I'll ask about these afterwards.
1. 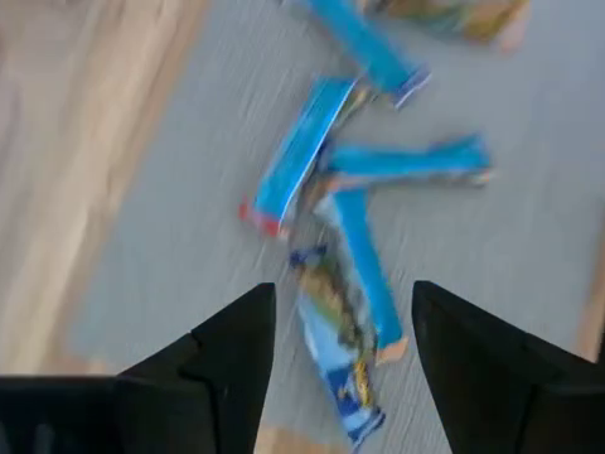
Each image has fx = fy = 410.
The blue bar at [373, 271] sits 29.1 centimeters from the camera.
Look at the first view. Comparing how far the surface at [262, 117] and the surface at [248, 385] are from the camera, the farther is the surface at [262, 117].
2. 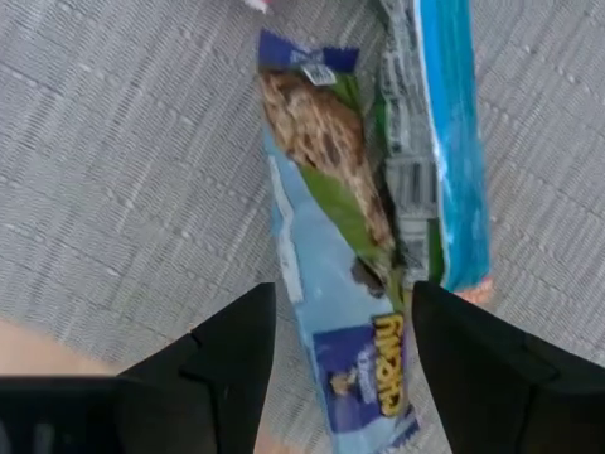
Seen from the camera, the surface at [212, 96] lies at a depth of 13.3 centimeters.
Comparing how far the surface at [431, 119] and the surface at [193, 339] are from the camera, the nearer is the surface at [193, 339].
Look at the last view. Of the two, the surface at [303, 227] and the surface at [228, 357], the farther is the surface at [303, 227].
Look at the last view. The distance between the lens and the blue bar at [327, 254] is 12.5 centimeters.
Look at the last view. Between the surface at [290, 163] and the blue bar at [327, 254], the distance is 3.0 centimeters.
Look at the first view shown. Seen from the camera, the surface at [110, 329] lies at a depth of 27.7 centimeters.
